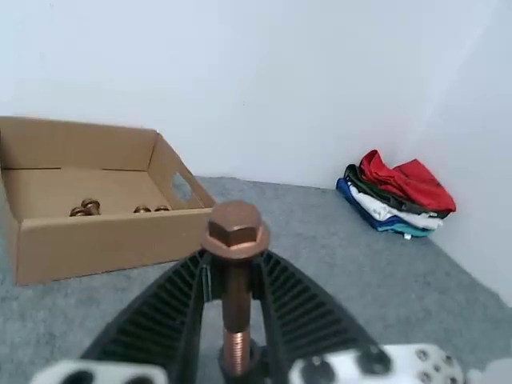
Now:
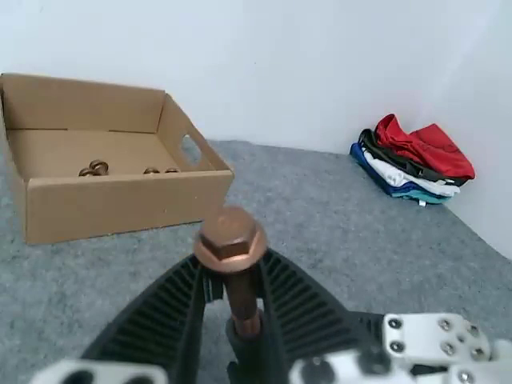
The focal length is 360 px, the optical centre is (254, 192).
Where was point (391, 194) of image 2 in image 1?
[377, 228]
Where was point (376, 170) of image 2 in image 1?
[361, 204]
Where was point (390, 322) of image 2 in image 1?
hidden
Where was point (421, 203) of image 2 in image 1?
[406, 236]
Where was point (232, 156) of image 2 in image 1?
[221, 192]
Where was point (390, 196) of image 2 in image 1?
[376, 230]
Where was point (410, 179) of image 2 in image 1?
[394, 213]
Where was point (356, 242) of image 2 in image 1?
[343, 277]
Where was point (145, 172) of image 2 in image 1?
[135, 210]
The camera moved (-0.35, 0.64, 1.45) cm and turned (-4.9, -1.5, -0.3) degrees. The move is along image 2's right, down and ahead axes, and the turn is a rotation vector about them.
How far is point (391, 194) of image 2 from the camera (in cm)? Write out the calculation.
Match in image 1: (377, 228)
Lens distortion: small
Corrected for the turn = (377, 228) rotated by (4.9, 1.5, 0.3) degrees = (387, 198)
Shift in x = 387 - 391 = -4 px, too small to triangulate
Depth by eye ≈ 65.1 cm
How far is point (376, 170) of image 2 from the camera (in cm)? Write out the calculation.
Match in image 1: (361, 204)
Lens distortion: small
Corrected for the turn = (361, 204) rotated by (4.9, 1.5, 0.3) degrees = (371, 174)
Shift in x = 371 - 376 = -5 px, too small to triangulate
Depth by eye ≈ 66.6 cm
